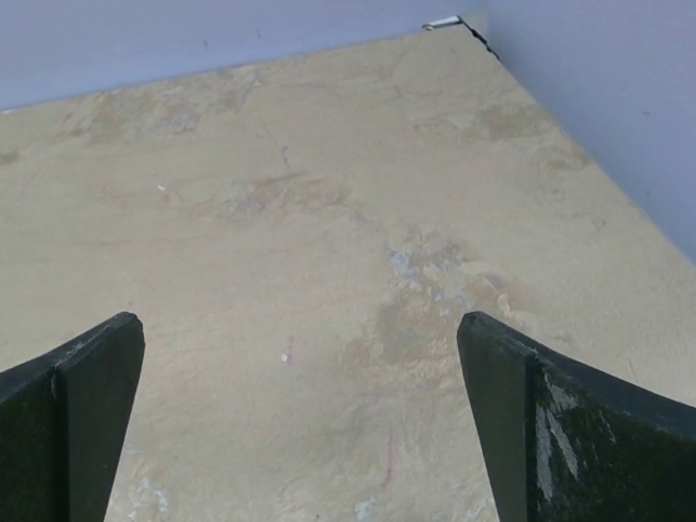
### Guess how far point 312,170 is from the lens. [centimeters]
~37.1 cm

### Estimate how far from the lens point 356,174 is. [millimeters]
~368 mm

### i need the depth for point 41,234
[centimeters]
~33.4 cm

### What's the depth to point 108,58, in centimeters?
~45.5 cm

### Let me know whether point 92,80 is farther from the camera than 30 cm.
yes

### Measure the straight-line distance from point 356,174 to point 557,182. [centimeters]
~13.0 cm

